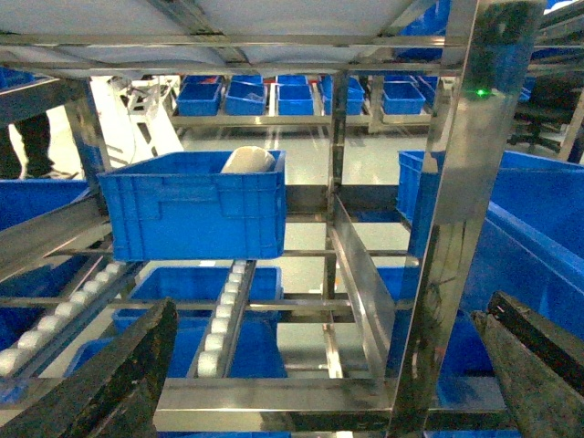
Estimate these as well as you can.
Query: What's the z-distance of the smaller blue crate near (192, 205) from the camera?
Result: Roughly 632 millimetres
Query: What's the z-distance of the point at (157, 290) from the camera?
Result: Roughly 1140 millimetres
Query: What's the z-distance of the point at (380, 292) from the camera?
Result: Roughly 519 millimetres
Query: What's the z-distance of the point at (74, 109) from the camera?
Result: Roughly 901 millimetres
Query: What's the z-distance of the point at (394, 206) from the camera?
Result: Roughly 1018 millimetres
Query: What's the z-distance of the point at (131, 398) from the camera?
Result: Roughly 77 millimetres
